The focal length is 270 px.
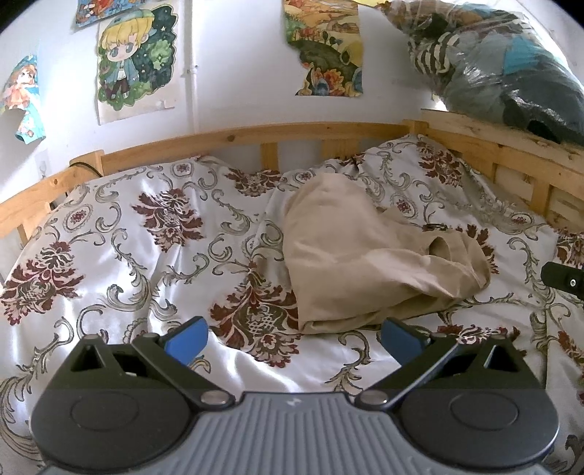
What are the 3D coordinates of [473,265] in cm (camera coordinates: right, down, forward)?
(27.7, 1.9, 35.4)

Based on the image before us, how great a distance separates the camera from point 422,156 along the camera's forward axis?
66.4 cm

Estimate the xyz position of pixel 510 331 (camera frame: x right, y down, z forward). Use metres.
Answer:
(0.297, 0.108, 0.274)

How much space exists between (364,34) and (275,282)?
0.875 m

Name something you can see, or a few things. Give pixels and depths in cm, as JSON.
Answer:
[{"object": "beige garment", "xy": [358, 256], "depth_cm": 33.0}, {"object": "wooden bed rail", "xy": [255, 136], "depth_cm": 71.2}, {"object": "floral bedspread", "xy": [145, 256], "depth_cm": 40.7}]

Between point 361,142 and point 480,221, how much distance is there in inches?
18.38

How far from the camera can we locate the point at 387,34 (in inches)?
27.42

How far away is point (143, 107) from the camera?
2.032 ft

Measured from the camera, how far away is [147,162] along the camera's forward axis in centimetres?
64.4

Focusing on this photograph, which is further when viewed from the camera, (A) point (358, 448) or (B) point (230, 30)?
(B) point (230, 30)

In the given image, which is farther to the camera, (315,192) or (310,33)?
(310,33)

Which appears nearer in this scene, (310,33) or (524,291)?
(524,291)

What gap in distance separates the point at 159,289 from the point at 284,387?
0.719 ft

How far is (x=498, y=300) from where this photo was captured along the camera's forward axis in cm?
33.3

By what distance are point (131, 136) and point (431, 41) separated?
0.933m

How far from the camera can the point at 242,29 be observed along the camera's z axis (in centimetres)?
59.3

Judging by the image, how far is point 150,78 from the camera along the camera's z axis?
0.586 meters

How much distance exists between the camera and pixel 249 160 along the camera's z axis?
745 millimetres
